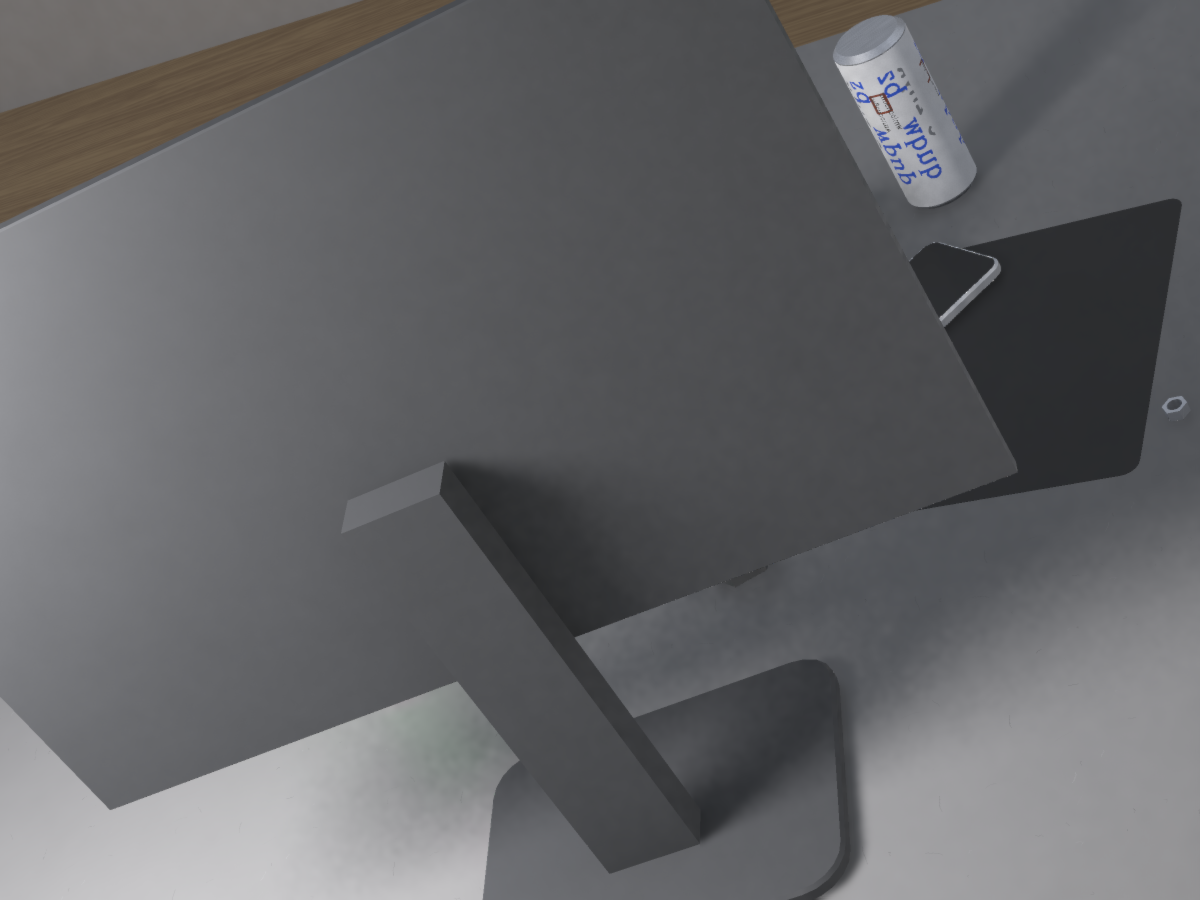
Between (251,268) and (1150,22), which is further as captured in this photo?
(1150,22)

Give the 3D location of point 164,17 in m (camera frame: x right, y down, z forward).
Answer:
(-0.994, -0.987, 4.923)

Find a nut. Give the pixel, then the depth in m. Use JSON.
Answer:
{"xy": [1176, 408], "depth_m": 1.234}

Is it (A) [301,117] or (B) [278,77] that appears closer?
(A) [301,117]

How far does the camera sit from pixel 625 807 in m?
1.14

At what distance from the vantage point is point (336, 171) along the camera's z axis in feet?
3.07

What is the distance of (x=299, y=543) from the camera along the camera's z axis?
1.07 meters

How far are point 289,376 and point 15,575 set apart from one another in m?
0.20

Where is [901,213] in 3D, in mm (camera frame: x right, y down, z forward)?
(214, -168, 1531)

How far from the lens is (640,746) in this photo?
112.5 cm

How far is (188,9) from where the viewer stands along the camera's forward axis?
4.88 meters

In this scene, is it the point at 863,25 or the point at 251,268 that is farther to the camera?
the point at 863,25

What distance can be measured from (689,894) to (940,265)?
0.51 metres

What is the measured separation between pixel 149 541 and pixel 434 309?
0.21 m

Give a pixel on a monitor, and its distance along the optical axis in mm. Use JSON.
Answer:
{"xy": [473, 427], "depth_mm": 1018}

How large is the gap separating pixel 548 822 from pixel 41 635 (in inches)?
12.01

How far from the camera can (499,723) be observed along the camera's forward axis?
1102 mm

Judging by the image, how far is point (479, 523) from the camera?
1.04 metres

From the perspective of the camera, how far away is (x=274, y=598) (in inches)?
42.95
